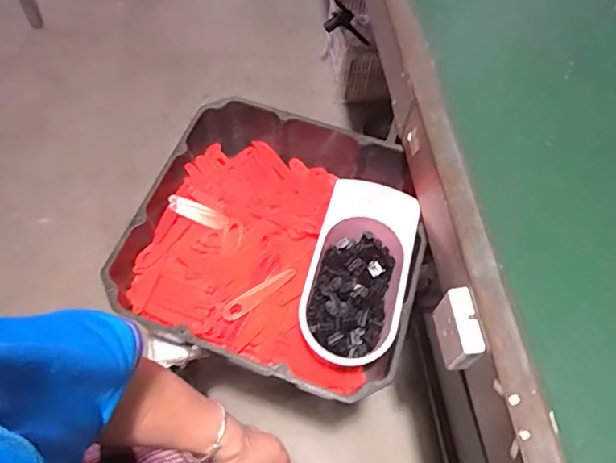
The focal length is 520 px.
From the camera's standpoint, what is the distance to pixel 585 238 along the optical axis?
72.1 cm

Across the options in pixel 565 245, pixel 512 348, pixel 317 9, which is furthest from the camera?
pixel 317 9

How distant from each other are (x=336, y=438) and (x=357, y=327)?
0.684 m

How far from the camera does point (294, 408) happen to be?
1363mm

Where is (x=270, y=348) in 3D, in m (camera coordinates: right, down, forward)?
(-0.058, 0.184, 0.813)

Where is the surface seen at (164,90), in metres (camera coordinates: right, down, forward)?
(-0.478, -0.469, 1.734)

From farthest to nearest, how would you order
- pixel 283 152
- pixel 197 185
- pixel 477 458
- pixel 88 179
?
pixel 88 179, pixel 477 458, pixel 283 152, pixel 197 185

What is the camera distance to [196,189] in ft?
2.867

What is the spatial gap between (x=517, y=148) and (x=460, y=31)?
0.246 m

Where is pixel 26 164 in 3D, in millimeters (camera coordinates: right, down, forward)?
(-872, -208, 1617)

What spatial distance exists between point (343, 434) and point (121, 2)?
1.680 metres

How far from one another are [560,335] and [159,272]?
0.579 m

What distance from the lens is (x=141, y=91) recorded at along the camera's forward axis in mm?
1733

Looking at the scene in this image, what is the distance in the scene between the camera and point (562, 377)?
62.0cm

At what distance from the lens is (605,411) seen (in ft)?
1.966

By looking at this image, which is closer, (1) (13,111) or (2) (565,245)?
(2) (565,245)

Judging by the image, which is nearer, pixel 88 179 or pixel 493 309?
pixel 493 309

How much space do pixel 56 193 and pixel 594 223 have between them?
1.452 meters

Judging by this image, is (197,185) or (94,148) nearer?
(197,185)

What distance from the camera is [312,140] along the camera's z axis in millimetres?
949

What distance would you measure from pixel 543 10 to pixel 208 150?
650 millimetres

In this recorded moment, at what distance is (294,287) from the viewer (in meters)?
0.837

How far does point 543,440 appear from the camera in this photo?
569 mm
